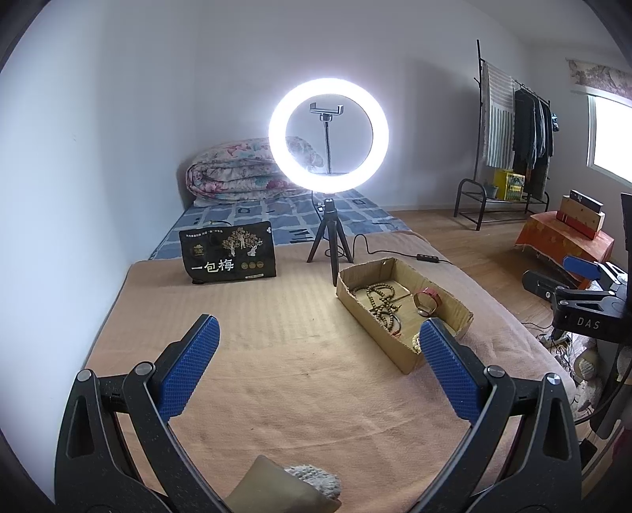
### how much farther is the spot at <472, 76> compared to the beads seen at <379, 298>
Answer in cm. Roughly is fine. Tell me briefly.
About 107 cm further away.

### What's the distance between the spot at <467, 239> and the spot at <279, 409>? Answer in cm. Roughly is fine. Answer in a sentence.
It comes to 177 cm.

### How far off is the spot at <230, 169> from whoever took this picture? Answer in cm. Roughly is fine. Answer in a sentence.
I'd say 117 cm.

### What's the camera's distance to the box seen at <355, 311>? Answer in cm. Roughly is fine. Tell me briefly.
About 46 cm from the camera.

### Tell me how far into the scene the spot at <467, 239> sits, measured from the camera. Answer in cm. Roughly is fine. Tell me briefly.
158 cm.

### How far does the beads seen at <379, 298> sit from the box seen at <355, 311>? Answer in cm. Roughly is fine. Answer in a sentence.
It comes to 8 cm.

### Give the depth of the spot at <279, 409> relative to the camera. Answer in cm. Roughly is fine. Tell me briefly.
Around 30 cm.

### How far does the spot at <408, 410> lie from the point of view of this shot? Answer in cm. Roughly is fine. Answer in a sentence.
It's about 29 cm away.

